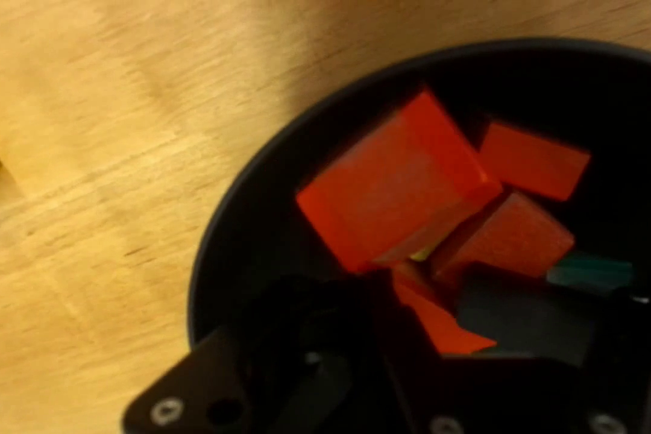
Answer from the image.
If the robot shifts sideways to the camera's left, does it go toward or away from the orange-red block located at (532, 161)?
away from

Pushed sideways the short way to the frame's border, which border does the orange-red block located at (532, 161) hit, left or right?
right

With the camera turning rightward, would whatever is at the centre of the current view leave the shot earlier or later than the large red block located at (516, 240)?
earlier

